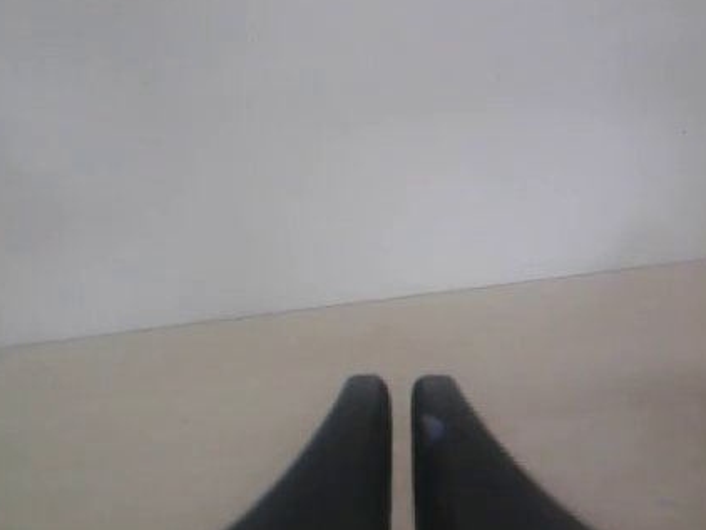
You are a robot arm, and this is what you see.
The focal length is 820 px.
Does the spot at pixel (153, 268) sit beyond the 39 inches mark from the camera? Return a boolean.
Answer: false
Depth of the spot at pixel (370, 127) from the viewer, in inches?
Answer: 26.1 inches
Give me the range from the camera to the spot at pixel (621, 101). (in inches)
Answer: 25.3 inches
